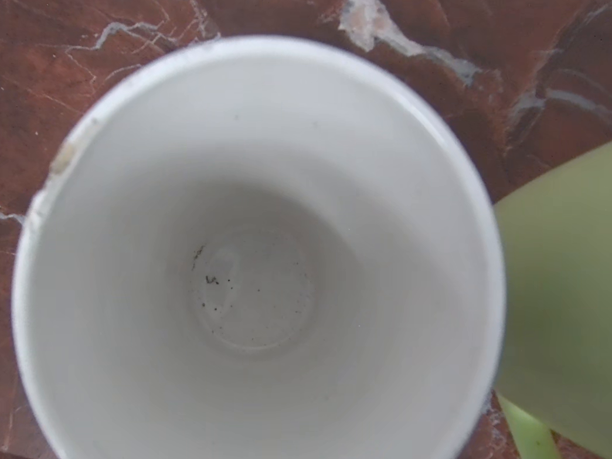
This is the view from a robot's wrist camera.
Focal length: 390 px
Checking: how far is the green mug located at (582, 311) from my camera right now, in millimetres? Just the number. 88
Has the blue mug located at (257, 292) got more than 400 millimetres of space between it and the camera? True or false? False
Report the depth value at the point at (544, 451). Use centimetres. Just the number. 14.1
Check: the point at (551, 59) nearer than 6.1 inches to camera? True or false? False
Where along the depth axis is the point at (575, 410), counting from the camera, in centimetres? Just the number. 9.7
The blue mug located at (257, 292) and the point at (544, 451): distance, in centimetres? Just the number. 11.1
